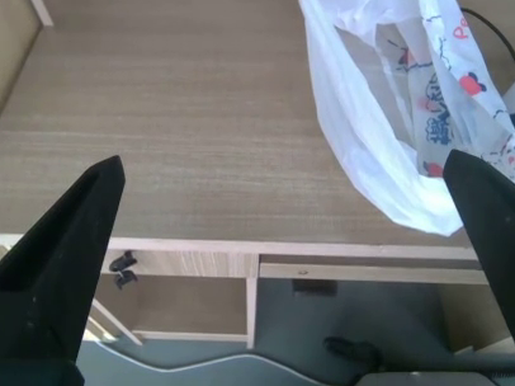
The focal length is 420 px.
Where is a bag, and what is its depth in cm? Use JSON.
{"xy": [404, 100], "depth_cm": 51.1}
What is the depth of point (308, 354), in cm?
100.3
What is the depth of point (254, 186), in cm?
44.3
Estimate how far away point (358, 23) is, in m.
0.556
